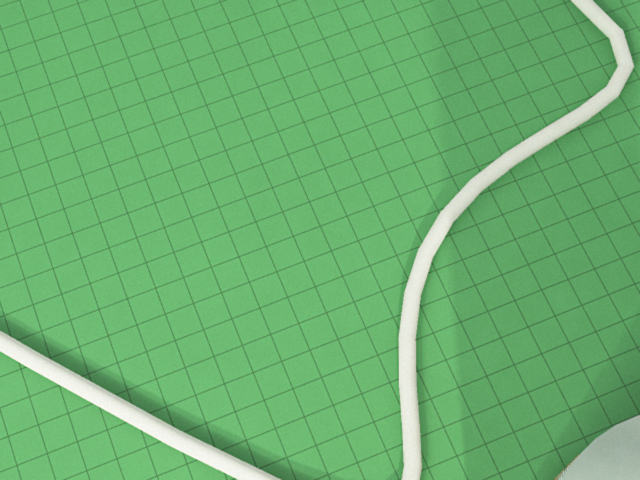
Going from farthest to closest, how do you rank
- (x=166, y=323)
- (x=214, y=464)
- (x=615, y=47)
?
(x=615, y=47) → (x=166, y=323) → (x=214, y=464)

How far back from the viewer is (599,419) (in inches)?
13.13

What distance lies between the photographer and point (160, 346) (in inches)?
13.52

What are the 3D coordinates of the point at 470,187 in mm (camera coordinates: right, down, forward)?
(49, -17, 358)

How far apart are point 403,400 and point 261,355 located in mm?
46

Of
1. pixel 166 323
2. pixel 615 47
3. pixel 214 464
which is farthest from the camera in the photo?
pixel 615 47

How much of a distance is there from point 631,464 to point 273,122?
205 millimetres

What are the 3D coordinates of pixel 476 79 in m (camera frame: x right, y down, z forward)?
(0.054, -0.056, 0.380)

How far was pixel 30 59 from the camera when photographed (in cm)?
38.4

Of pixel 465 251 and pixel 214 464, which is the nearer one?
pixel 214 464

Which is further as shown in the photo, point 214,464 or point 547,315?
point 547,315

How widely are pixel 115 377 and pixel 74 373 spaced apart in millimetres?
13

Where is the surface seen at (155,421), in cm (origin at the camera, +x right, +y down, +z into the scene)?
(-4.9, 5.4, 32.9)

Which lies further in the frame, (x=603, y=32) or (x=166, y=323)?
(x=603, y=32)

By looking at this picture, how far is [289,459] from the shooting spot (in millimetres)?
329

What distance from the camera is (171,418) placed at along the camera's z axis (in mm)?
334

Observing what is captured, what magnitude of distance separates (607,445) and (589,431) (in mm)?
124

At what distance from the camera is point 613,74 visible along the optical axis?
37.7 cm

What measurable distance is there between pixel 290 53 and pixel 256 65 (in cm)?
1.3

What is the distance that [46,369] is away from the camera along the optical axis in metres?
0.335

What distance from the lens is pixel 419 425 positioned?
329 millimetres

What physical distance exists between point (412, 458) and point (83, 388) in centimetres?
10.1

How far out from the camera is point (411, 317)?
341 mm
